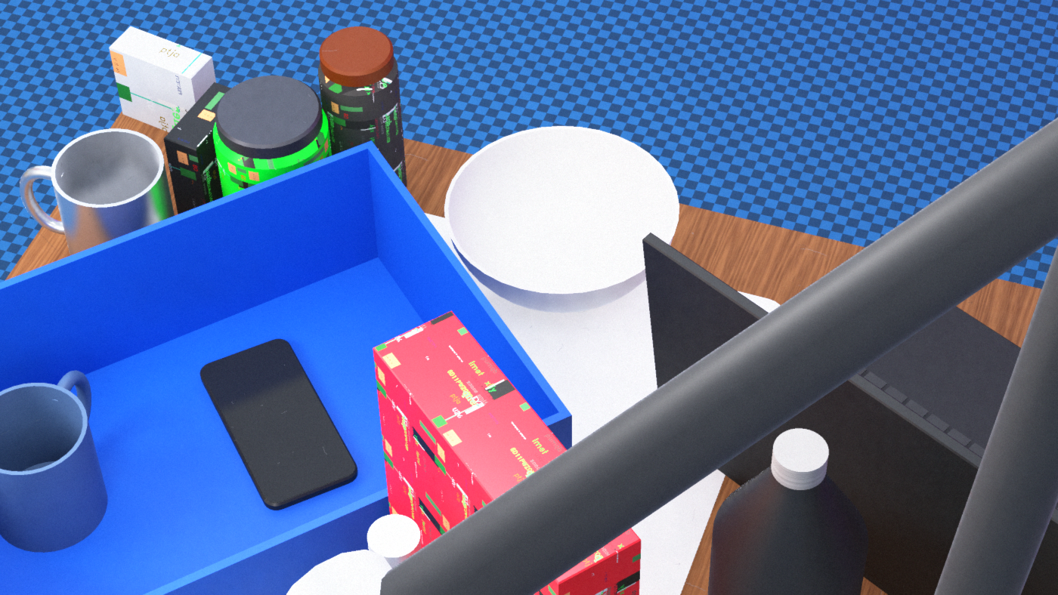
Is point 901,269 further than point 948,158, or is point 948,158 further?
point 948,158

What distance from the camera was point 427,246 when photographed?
1.592m

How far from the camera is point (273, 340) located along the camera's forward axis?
165.4cm

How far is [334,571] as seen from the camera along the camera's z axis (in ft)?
2.913

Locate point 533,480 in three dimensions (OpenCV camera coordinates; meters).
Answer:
(0.002, 0.074, 0.894)

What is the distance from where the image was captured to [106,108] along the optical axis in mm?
2740

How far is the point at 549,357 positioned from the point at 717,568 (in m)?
0.422

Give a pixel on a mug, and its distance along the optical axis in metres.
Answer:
(102, 181), 1.715 metres

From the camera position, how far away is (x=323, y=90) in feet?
5.481

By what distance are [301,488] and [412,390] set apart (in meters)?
0.311

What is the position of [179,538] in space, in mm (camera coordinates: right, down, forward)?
(-243, 168, 1544)

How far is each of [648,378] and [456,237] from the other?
0.181 metres

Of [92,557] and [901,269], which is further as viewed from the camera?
[92,557]

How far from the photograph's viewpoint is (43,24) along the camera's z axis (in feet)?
9.341

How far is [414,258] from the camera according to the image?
1.633 m

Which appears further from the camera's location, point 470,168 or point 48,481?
point 470,168

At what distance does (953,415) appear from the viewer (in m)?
1.595

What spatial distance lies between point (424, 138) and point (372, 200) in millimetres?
1027
